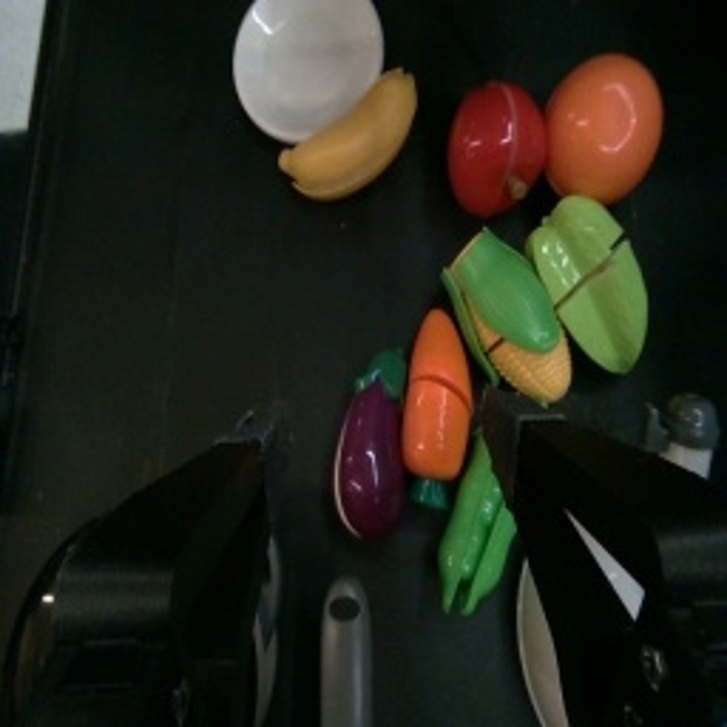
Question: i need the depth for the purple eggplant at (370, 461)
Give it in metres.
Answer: about 0.227 metres

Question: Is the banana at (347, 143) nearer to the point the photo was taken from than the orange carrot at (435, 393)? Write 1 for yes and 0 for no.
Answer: 0

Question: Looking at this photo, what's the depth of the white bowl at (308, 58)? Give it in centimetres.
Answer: about 30.9 centimetres

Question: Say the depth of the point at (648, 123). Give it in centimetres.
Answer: about 22.9 centimetres

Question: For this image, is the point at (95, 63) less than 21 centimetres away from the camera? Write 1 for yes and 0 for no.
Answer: 0

